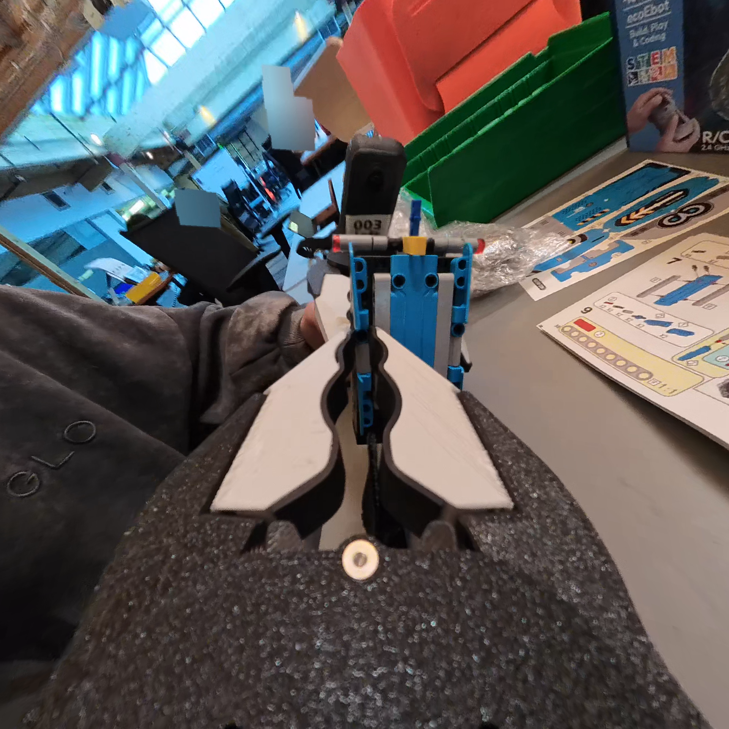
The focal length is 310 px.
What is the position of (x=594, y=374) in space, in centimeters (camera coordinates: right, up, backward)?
(15.4, -0.7, -20.5)

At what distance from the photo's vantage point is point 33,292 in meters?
0.335

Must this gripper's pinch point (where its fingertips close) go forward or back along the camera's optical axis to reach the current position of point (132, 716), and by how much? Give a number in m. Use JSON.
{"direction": "back", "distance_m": 0.115}

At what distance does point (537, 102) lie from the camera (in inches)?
12.74

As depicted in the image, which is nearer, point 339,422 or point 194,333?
point 339,422

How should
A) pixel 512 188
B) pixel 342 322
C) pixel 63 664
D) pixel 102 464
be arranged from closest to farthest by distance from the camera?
pixel 63 664 → pixel 342 322 → pixel 102 464 → pixel 512 188

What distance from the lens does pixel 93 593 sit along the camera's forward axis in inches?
9.50

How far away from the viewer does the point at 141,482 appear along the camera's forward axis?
303mm

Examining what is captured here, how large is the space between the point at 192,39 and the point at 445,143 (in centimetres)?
671.2

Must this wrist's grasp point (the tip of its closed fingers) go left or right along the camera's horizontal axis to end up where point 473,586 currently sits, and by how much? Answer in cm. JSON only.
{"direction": "right", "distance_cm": 1.8}

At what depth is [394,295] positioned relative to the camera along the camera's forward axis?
5.72 inches

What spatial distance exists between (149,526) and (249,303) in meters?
0.376

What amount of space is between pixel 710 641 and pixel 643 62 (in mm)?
424

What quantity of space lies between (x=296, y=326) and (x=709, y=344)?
0.337 meters

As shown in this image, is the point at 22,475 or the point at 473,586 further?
the point at 22,475

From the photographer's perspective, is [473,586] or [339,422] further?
[339,422]

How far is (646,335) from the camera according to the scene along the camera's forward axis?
19.8 cm

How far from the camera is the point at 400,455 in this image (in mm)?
75

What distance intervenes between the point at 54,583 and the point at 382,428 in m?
0.281

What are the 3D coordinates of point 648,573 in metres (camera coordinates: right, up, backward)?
(0.126, -0.093, -0.136)

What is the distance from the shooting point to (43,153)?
441.5cm

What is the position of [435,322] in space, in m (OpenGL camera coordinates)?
(0.035, 0.021, -0.149)

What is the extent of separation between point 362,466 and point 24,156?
6814 mm

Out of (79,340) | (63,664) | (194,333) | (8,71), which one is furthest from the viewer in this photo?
(8,71)

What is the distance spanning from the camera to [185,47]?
183.30 inches

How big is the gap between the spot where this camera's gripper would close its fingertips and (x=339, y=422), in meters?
0.177

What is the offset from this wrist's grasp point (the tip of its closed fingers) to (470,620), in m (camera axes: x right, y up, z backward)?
(0.016, -0.052, 0.108)
